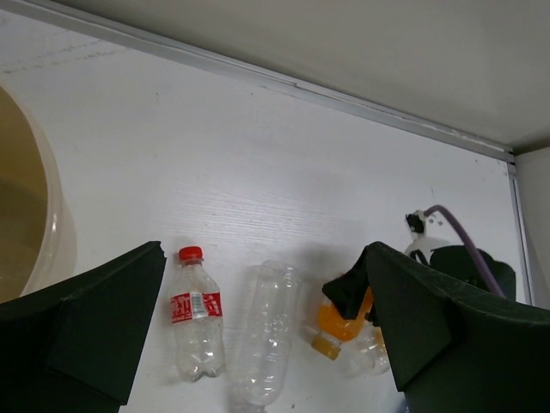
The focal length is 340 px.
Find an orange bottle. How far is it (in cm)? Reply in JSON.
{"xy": [339, 330], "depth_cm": 45.2}
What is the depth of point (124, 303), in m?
0.11
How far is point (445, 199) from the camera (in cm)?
68.4
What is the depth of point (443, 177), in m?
0.70
